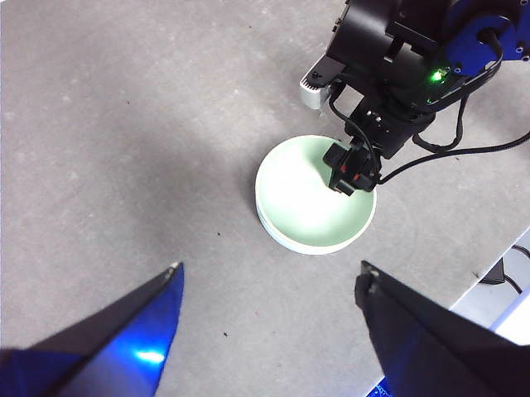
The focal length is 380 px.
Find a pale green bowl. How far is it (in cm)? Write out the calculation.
Pixel: (313, 219)
Endpoints: (275, 148), (346, 245)
Apparent span = √((346 − 275)² + (245 − 148)²) = 120 px
True span ≈ 13.8 cm
Distance = focal length × true span / apparent span = 380 × 13.8 / 120 = 43.7 cm
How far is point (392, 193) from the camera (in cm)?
51.4
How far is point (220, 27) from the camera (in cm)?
60.5
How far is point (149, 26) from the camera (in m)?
0.601
